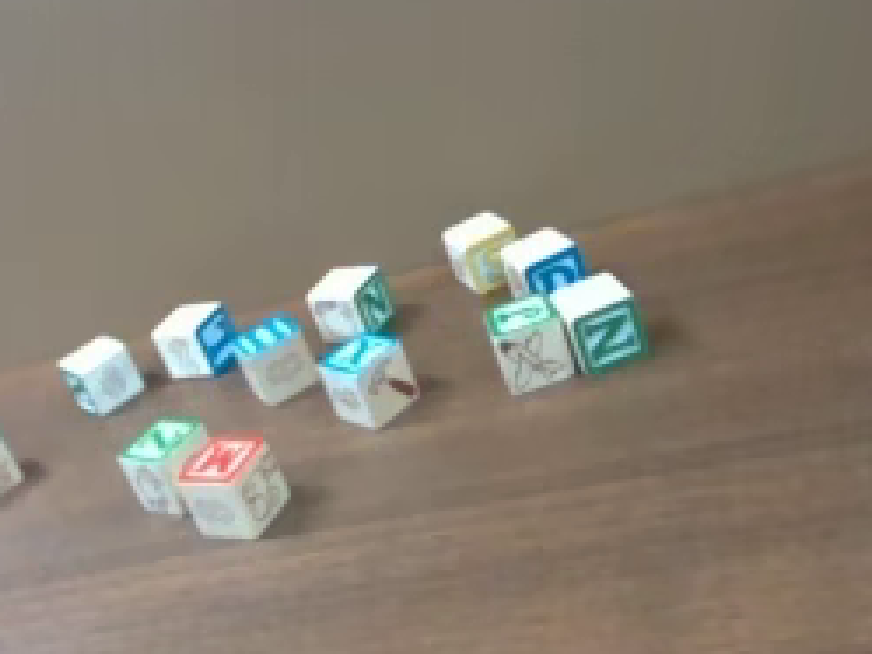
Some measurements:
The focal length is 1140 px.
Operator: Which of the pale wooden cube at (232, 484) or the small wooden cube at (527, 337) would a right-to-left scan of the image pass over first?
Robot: the small wooden cube
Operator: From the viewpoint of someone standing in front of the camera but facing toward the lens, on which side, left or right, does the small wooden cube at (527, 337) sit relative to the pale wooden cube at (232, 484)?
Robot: left
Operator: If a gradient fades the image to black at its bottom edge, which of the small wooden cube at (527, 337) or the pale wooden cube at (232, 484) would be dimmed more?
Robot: the pale wooden cube
